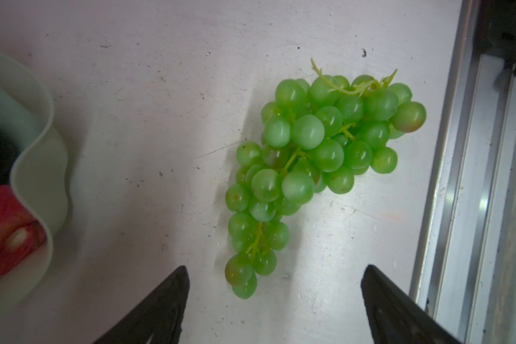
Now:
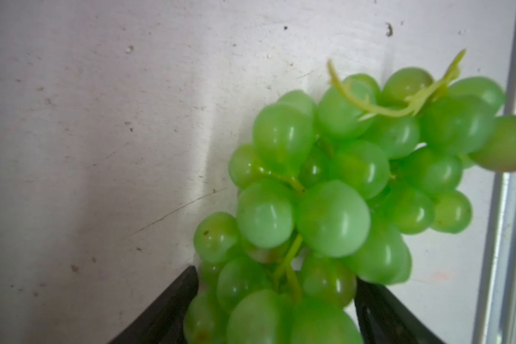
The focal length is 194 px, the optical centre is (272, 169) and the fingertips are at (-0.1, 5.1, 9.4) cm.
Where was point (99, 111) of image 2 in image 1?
[187, 86]
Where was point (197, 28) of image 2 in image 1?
[247, 45]
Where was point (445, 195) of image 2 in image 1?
[382, 149]
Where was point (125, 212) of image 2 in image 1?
[193, 145]
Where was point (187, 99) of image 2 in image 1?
[237, 84]
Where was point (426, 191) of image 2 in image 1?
[370, 145]
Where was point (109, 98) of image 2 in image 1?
[194, 79]
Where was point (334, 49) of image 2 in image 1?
[328, 62]
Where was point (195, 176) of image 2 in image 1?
[235, 129]
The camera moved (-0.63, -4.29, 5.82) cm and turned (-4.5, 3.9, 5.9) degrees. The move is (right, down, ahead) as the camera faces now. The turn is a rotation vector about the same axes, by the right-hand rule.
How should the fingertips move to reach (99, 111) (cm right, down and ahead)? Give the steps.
Match in image 1: (187, 86)
Lens distortion: small
With the camera's turn undone = (187, 86) rotated by (4.5, -3.9, -5.9) degrees = (158, 75)
Shift in x = 158 − 99 = 59 px
Pixels from centre = 158 − 272 = -114 px
Depth = (focal length × move right − pixels from centre × move ahead) / shift = (194 × (-0.63) − (-114) × 5.82) / 59 = (-122.22 − (-663.48)) / 59 = 541.26 / 59 = 9.2 cm
Right of the camera ≈ -8.3 cm
Down from the camera ≈ -2.6 cm
Offset = (right, down, depth) − fingertips = (-8.3, -2.6, 9.2) − (-0.1, 5.1, 9.4) = (-8.2, -7.7, -0.2) cm
Would closing now pinch that exact spot? no
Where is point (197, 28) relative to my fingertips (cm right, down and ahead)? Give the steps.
Match in image 1: (247, 45)
Lens distortion: small
With the camera's turn undone = (247, 45) rotated by (4.5, -3.9, -5.9) degrees = (217, 25)
Shift in x = 217 − 197 = 20 px
Pixels from centre = 217 − 272 = -55 px
Depth = (focal length × move right − pixels from centre × move ahead) / shift = (194 × (-0.63) − (-55) × 5.82) / 20 = (-122.22 − (-320.1)) / 20 = 197.88 / 20 = 9.9 cm
Right of the camera ≈ -3.9 cm
Down from the camera ≈ -6.8 cm
Offset = (right, down, depth) − fingertips = (-3.9, -6.8, 9.9) − (-0.1, 5.1, 9.4) = (-3.8, -11.9, 0.5) cm
Would closing now pinch that exact spot? no
